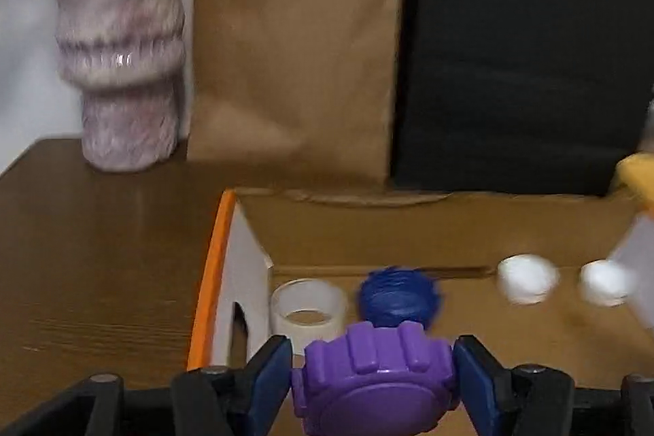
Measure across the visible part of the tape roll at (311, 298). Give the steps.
Physical span ≈ 5.0 cm
Opposite edges: (272, 329), (344, 294)
Span in pixels = √((344 − 272)² + (329 − 294)²) = 80 px
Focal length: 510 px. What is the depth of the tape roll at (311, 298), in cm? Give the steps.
Depth = focal length × physical span ÷ span in pixels = 510 × 5.0 ÷ 80 = 31.9 cm
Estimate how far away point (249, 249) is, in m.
0.323
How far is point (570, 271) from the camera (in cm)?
39.9
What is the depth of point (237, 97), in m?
0.488
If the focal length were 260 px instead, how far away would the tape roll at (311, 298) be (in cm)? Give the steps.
Depth = focal length × physical span ÷ span in pixels = 260 × 5.0 ÷ 80 = 16.2 cm
